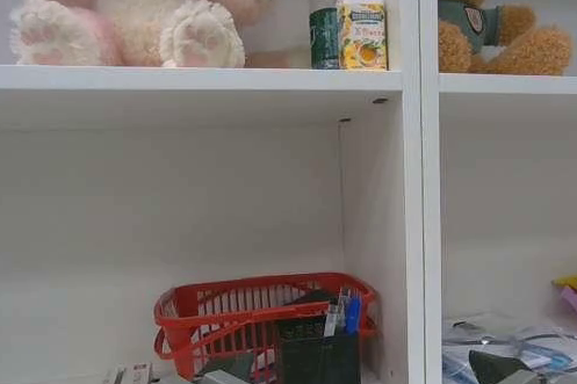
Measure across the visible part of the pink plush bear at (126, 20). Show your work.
Physical size ≈ 22.6 cm
Opposite edges: (13, 20), (257, 20)
Apparent size = 257 − 13 = 244 px
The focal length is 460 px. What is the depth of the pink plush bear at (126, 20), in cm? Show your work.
Distance = focal length × physical size ÷ apparent size = 460 × 22.6 ÷ 244 = 42.6 cm
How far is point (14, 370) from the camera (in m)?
0.591
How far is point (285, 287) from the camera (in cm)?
65.9
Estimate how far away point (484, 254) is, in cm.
75.1
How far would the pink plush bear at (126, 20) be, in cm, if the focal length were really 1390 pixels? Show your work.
Distance = focal length × physical size ÷ apparent size = 1390 × 22.6 ÷ 244 = 128.7 cm
